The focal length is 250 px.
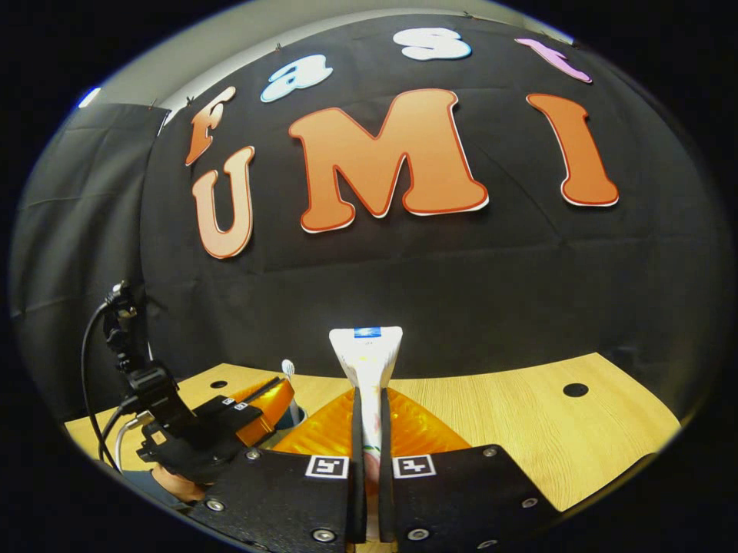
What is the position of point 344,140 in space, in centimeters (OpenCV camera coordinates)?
(-4.7, -29.5, 40.2)

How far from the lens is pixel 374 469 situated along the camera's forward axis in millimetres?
63

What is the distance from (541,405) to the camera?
11.34 inches

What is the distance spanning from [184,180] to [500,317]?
962mm

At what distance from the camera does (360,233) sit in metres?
0.44

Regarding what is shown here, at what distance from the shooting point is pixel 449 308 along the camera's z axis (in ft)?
1.42

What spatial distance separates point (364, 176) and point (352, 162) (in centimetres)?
4.0

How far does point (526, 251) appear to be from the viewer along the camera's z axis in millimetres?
365

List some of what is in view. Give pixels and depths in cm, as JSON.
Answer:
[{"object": "white toothpaste", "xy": [367, 355], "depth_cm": 14.7}, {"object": "wooden desktop", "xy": [527, 431], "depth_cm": 24.0}]

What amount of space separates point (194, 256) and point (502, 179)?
31.47 inches

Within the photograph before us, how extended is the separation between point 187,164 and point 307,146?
50.8 centimetres

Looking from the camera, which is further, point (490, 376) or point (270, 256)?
point (270, 256)

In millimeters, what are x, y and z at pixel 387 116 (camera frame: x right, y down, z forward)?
(34, -340, 368)

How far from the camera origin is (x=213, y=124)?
0.51m

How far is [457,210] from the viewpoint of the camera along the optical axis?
380 millimetres

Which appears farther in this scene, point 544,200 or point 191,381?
point 191,381

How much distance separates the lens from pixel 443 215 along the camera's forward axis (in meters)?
0.39

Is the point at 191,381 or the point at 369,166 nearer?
the point at 369,166
